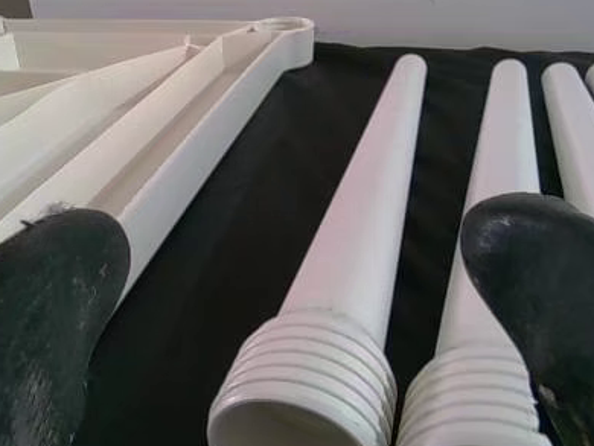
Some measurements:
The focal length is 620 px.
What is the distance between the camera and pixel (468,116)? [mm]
Roughly 417 mm.

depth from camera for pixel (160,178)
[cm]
It's 27.7 cm away.

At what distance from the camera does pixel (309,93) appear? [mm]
It's about 460 mm away.

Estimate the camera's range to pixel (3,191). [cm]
29.8 cm from the camera.

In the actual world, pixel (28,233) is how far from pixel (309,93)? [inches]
Around 15.6 in.

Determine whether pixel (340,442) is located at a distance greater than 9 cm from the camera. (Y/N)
Y

